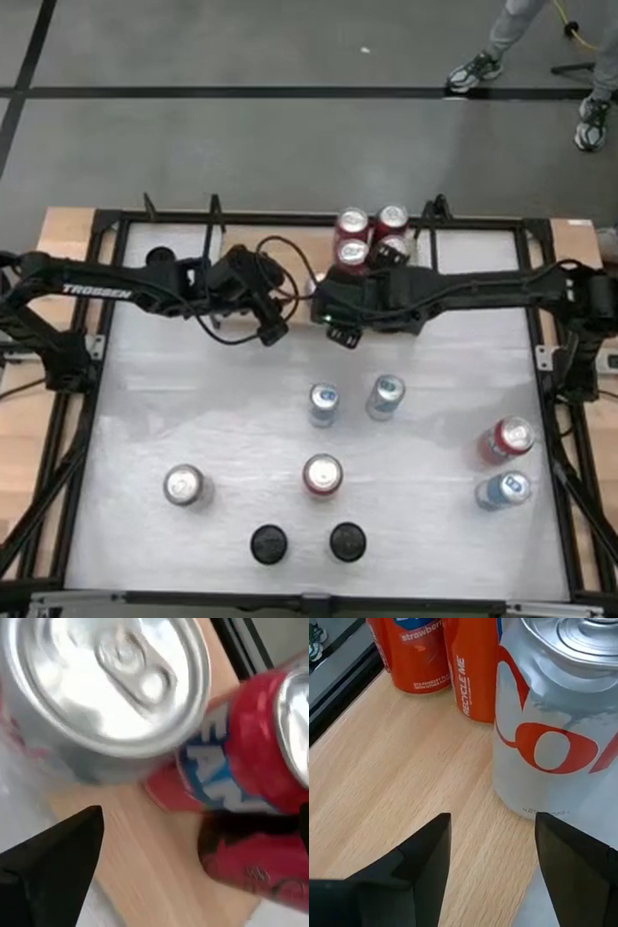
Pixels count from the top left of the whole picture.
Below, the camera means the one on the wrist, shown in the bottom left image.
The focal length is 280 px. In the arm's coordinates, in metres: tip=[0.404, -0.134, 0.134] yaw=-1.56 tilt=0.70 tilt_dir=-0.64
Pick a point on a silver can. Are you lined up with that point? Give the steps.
Silver can: at (103, 690)
Spot straight below the gripper: (125, 819)
Offset right in the image ≈ -0.039 m
Offset up in the image ≈ 0.049 m
Image right, in the arm's axes = (cos(yaw), sin(yaw)) = (cos(-1.56), sin(-1.56)) = (0.011, -1.000)
Image up, in the arm's axes = (-sin(yaw), cos(yaw)) = (1.000, 0.011)
Move = offset right × image right + offset up × image up = -0.039 × (0.011, -1.000) + 0.049 × (1.000, 0.011) = (0.049, 0.040) m
New position = tip + move = (0.404, -0.134) + (0.049, 0.040) = (0.453, -0.094) m
Length of the move = √(0.049² + 0.040²) = 0.063 m
Lined up (within 0.02 m)? 0.063 ≥ 0.02, so no
